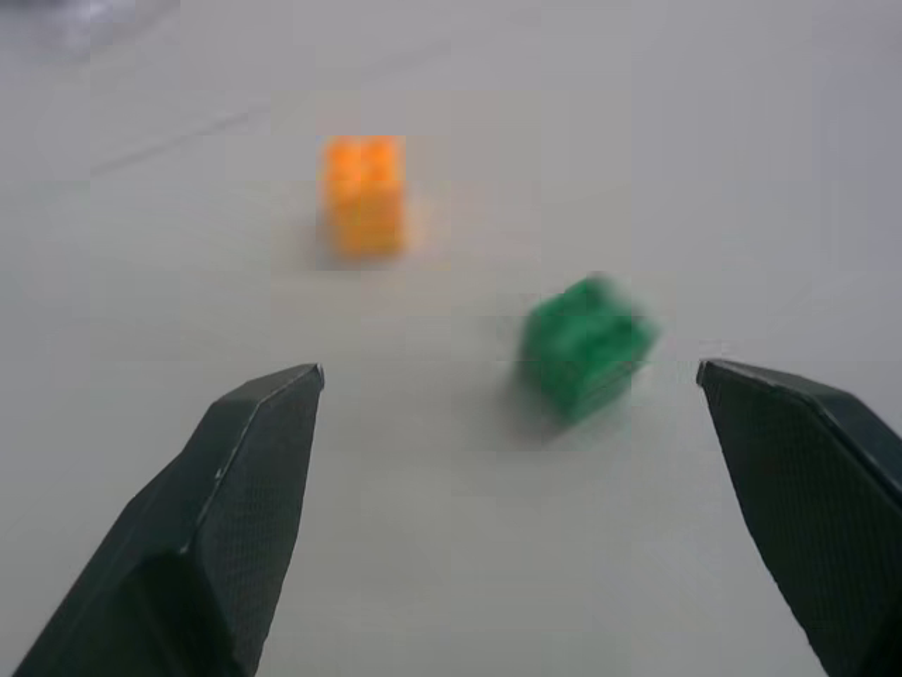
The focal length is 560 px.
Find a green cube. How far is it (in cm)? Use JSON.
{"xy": [584, 347], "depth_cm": 16.7}
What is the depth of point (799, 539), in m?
0.073
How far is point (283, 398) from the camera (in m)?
0.082
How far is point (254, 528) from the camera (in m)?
0.068
